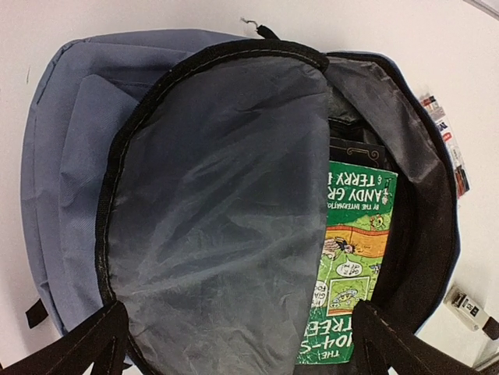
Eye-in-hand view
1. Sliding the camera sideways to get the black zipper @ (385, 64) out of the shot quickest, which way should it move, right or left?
left
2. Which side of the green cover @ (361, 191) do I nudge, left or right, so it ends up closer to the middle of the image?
right
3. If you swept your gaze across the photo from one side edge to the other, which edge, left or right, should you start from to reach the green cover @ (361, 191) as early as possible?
right
